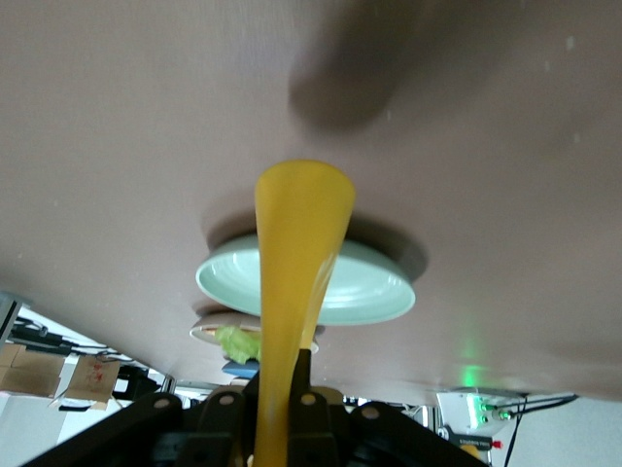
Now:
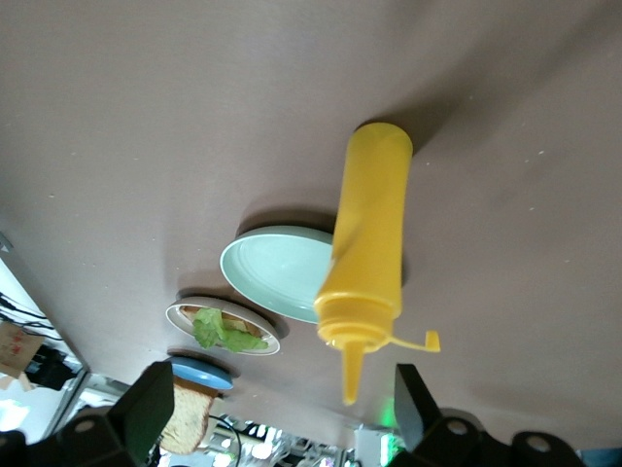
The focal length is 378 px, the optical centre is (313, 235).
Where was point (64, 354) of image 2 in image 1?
[146, 369]
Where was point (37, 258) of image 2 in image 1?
[59, 307]
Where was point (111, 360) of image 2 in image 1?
[184, 369]
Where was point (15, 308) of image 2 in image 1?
[78, 345]
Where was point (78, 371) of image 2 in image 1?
[163, 381]
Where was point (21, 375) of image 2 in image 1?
[111, 398]
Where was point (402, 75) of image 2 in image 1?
out of view
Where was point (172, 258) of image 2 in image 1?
[167, 286]
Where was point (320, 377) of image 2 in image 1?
[378, 358]
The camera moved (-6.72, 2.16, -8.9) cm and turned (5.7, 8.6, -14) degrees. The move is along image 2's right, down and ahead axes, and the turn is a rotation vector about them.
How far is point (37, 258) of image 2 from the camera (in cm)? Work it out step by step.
Same point in image 1: (59, 307)
Lens distortion: small
Without the rotation = (59, 307) rotated by (-5.7, -8.6, 14) degrees = (-56, 277)
Disparity in x = -56 - 37 = -93 px
Pixels from centre = -56 - 313 = -369 px
Depth = (focal length × move right - pixels from centre × move ahead) / disparity = (378 × (-6.72) - (-369) × (-8.9)) / (-93) = (-2540.16 - 3284.1) / (-93) = -5824.26 / (-93) = 62.6 cm
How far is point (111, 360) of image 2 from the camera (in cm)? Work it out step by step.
Same point in image 1: (184, 369)
Lens distortion: small
Without the rotation = (184, 369) rotated by (-5.7, -8.6, 14) degrees = (73, 377)
Disparity in x = 73 - 111 = -38 px
Pixels from centre = 73 - 313 = -240 px
Depth = (focal length × move right - pixels from centre × move ahead) / disparity = (378 × (-6.72) - (-240) × (-8.9)) / (-38) = (-2540.16 - 2136) / (-38) = -4676.16 / (-38) = 123.1 cm
